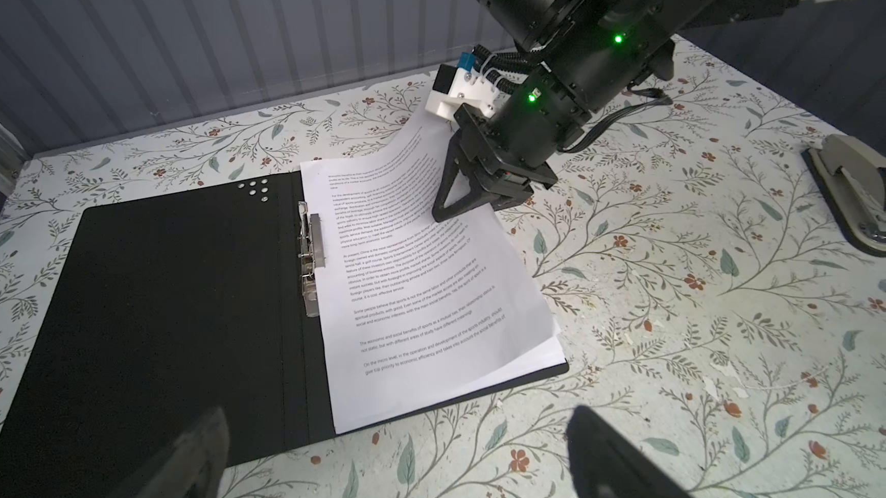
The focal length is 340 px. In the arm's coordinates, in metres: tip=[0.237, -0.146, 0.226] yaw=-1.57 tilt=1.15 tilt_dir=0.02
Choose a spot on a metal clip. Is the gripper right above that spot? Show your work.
Metal clip: at (311, 252)
Going straight down, the gripper lands at: (402, 492)
Offset right in the image ~ -0.095 m
Offset up in the image ~ 0.201 m
Image right, in the arm's axes = (cos(yaw), sin(yaw)) = (cos(-1.57), sin(-1.57)) = (0.001, -1.000)
Image up, in the arm's axes = (-sin(yaw), cos(yaw)) = (1.000, 0.001)
Move = offset right * image right + offset up * image up = -0.095 * (0.001, -1.000) + 0.201 * (1.000, 0.001) = (0.201, 0.095) m
Target = tip + move = (0.237, -0.146) + (0.201, 0.095) = (0.438, -0.051) m
Length of the move = sqrt(0.201**2 + 0.095**2) = 0.222 m
Lined up (within 0.02 m)? 0.222 >= 0.02, so no
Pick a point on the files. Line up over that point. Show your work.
Files: at (425, 305)
Going straight down, the gripper lands at: (402, 492)
Offset right in the image ~ 0.025 m
Offset up in the image ~ 0.142 m
Image right, in the arm's axes = (cos(yaw), sin(yaw)) = (cos(-1.57), sin(-1.57)) = (0.001, -1.000)
Image up, in the arm's axes = (-sin(yaw), cos(yaw)) = (1.000, 0.001)
Move = offset right * image right + offset up * image up = 0.025 * (0.001, -1.000) + 0.142 * (1.000, 0.001) = (0.142, -0.025) m
Target = tip + move = (0.237, -0.146) + (0.142, -0.025) = (0.379, -0.171) m
Length of the move = sqrt(0.142**2 + (-0.025)**2) = 0.144 m
Lined up before the move (within 0.02 m)? 0.144 >= 0.02, so no
